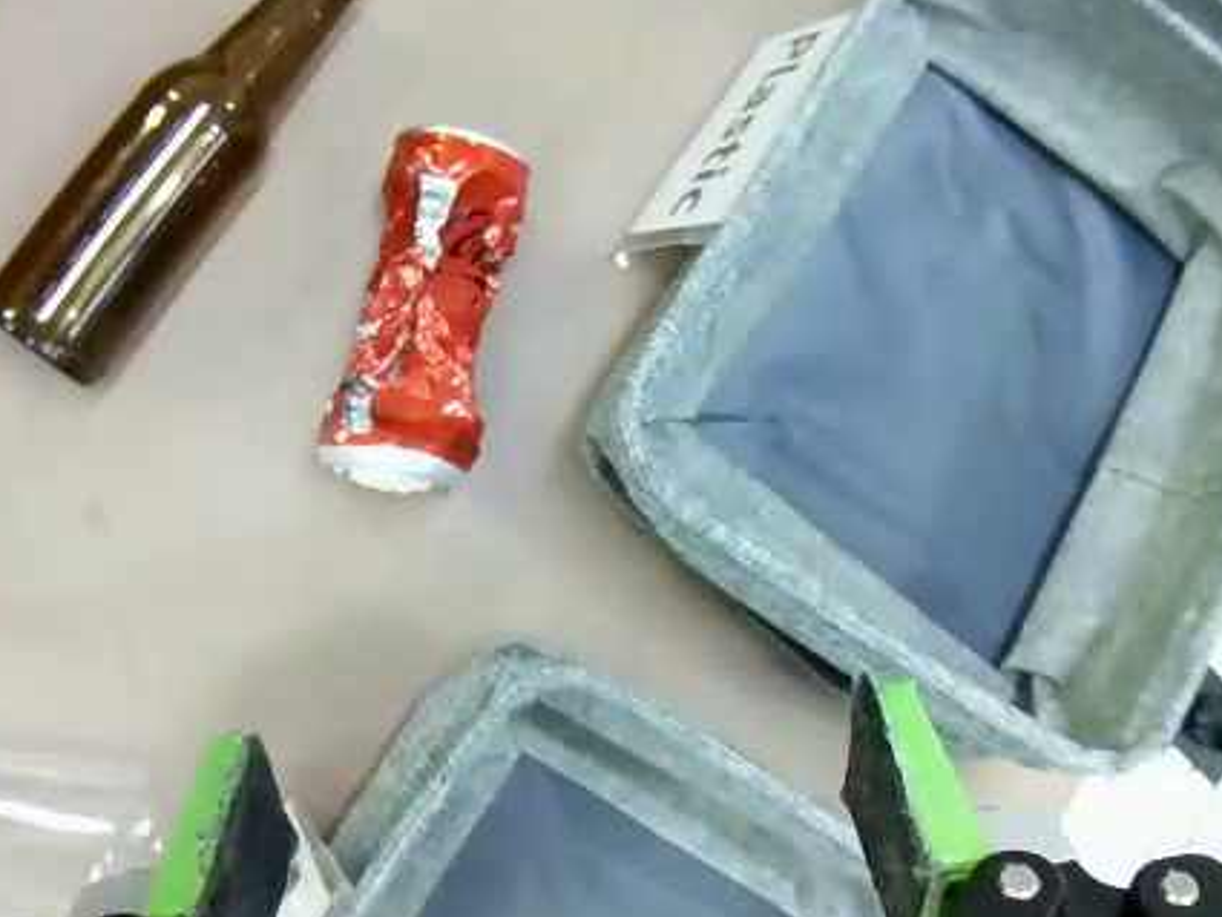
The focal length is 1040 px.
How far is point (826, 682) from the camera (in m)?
0.396
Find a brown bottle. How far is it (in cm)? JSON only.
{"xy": [119, 237], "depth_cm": 33.4}
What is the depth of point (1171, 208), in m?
0.415
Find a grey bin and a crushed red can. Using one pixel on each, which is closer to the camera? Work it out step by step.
Grey bin: at (967, 389), depth ~ 40.9 cm
Crushed red can: at (406, 429), depth ~ 33.9 cm
Comparison: 33.9 < 40.9
Closer: crushed red can
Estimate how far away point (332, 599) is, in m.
0.374
